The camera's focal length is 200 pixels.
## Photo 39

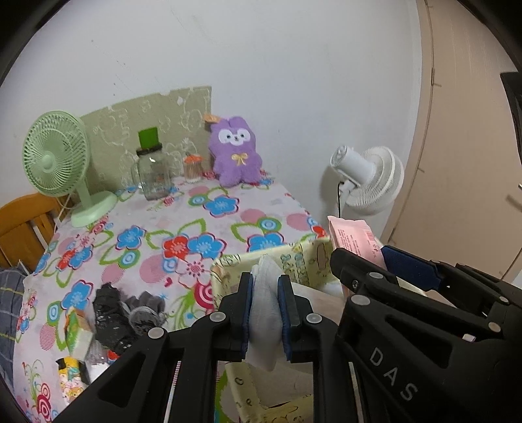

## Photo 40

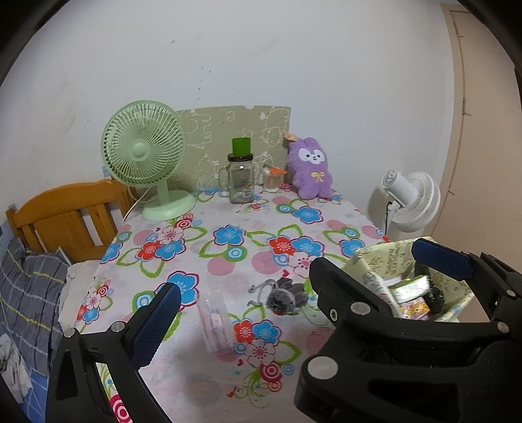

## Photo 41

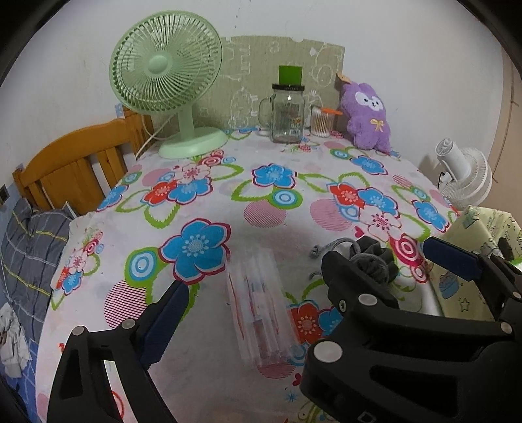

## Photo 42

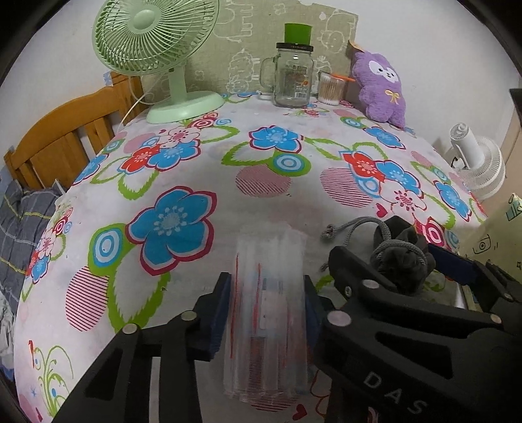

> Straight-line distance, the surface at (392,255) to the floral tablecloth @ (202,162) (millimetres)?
205
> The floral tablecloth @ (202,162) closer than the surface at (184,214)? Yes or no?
No
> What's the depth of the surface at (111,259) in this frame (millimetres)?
132
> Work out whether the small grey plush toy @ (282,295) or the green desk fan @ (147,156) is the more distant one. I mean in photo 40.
green desk fan
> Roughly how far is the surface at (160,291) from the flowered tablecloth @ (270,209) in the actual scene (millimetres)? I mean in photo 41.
166
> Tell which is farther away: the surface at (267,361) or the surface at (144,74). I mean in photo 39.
surface at (144,74)
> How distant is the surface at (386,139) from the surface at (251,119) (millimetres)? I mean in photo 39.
706
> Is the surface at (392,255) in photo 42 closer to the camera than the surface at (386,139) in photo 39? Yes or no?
Yes
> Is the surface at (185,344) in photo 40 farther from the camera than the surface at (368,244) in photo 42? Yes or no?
Yes
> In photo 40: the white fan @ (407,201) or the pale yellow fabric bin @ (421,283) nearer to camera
pale yellow fabric bin
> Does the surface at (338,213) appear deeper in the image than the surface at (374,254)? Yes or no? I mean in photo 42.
Yes
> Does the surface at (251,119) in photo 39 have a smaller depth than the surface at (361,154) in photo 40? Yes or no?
Yes
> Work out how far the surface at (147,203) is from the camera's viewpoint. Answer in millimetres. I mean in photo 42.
172
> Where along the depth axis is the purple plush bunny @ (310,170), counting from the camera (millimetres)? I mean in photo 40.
592
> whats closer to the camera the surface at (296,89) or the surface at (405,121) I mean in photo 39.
surface at (296,89)
